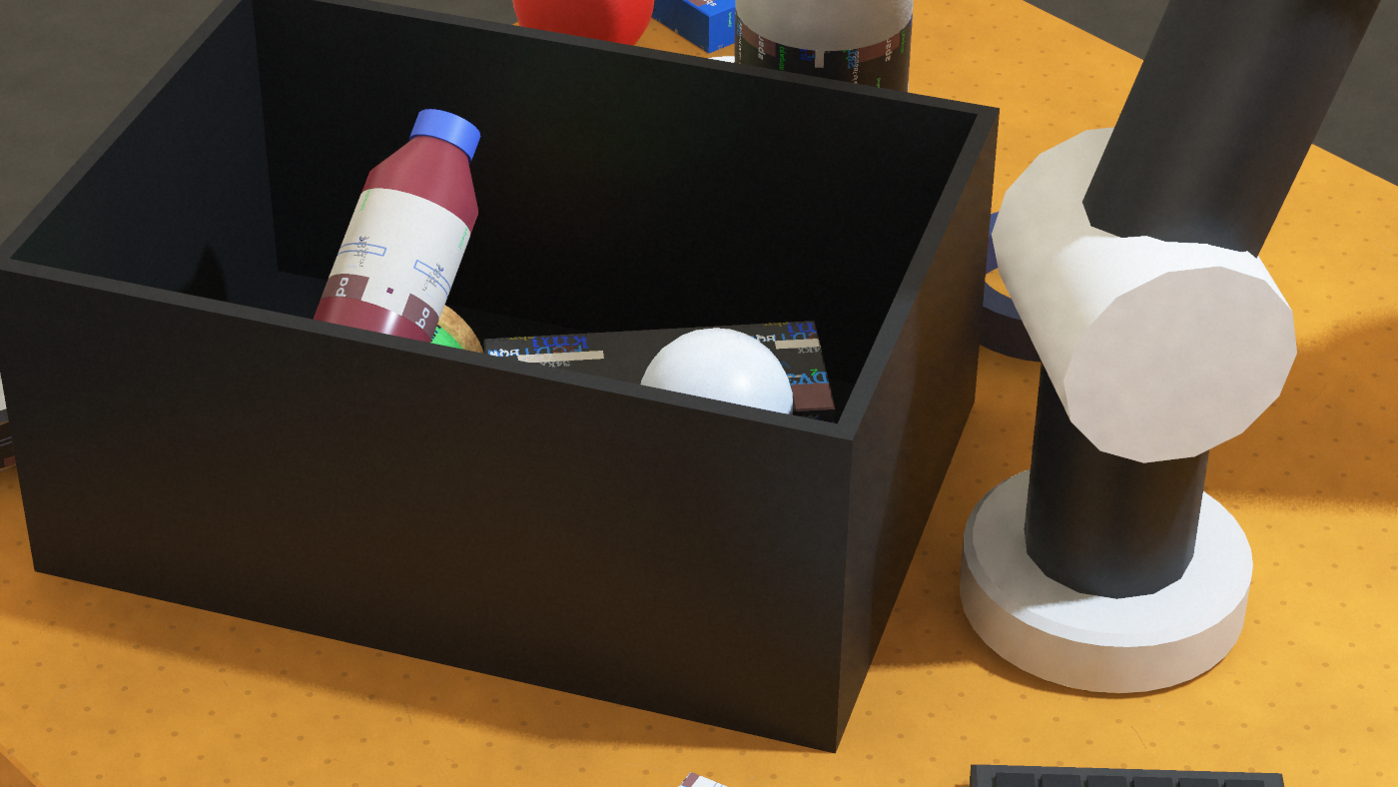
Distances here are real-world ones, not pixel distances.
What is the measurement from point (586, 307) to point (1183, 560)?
1.154 feet

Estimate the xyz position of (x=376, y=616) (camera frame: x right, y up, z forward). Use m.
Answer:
(-0.142, -0.098, 1.259)

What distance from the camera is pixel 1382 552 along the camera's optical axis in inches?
52.39

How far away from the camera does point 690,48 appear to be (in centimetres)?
169.0

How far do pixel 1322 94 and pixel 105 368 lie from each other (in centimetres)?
51.8

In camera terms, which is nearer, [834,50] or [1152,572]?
[1152,572]

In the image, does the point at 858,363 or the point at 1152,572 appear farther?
the point at 858,363

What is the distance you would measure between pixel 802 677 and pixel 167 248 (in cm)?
38.6

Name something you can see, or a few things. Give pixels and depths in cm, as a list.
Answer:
- bottle [407, 234]: 126.2 cm

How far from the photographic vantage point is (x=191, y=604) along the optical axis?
129.1 centimetres

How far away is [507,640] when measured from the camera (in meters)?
1.243

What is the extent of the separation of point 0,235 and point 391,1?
0.646m

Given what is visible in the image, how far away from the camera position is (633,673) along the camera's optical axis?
1.231 metres

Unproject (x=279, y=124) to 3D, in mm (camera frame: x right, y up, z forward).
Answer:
(-211, 135, 1441)

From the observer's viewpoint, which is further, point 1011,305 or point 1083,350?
point 1011,305

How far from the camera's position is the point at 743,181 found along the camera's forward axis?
1374 millimetres

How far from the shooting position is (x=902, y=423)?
4.016 ft

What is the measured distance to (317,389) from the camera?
1.190 meters
